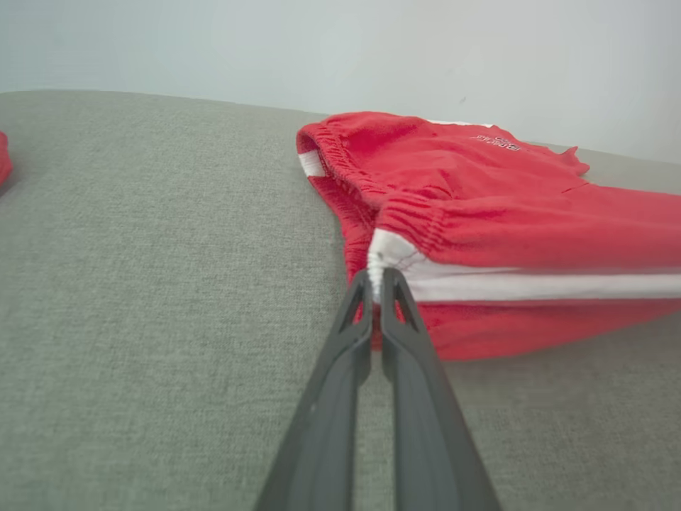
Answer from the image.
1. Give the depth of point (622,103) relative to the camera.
57.7 cm.
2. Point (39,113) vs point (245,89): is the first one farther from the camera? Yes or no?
No.
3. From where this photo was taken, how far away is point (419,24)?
50.6 cm.
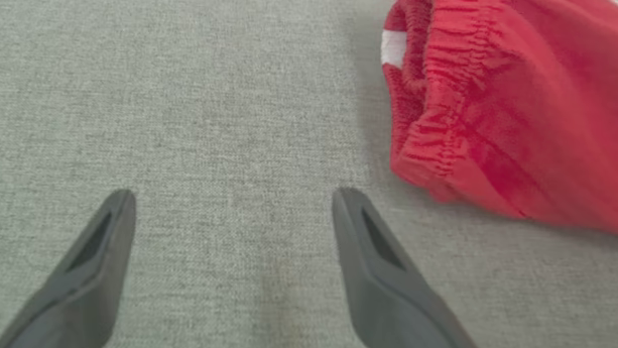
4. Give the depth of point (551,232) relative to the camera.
19.3 cm.
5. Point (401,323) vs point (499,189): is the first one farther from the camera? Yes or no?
No.
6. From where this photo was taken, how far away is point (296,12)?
26.7 cm.
